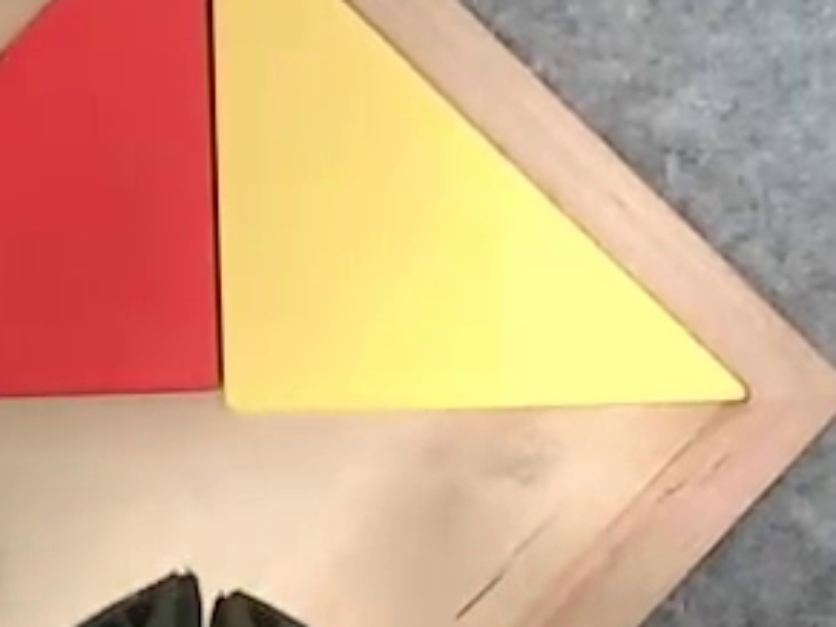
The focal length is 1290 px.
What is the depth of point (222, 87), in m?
0.169
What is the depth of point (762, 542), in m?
0.182
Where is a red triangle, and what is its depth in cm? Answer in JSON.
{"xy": [33, 257], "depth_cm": 16.8}
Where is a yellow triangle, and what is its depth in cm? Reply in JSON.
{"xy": [403, 271], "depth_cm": 17.0}
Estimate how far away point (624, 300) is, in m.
0.171
